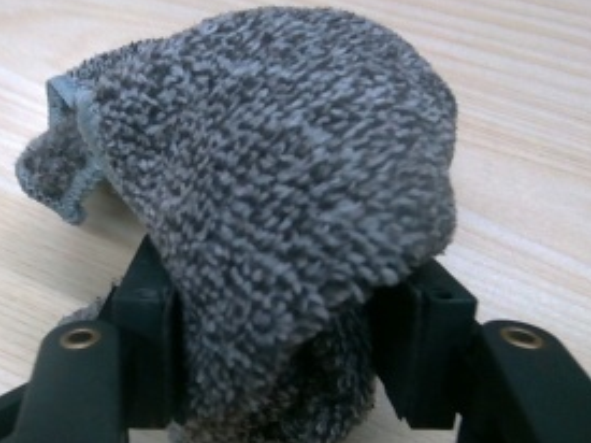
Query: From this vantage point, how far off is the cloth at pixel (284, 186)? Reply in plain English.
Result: Looks like 6.6 cm.
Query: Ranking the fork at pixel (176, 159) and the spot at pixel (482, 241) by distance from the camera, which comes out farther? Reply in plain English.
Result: I'd need a view that shows the fork, and this one doesn't.
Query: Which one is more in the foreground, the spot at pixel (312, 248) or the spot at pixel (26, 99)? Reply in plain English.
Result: The closer one is the spot at pixel (312, 248).
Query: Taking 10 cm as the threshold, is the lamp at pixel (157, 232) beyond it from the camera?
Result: The camera can't see the lamp from here.
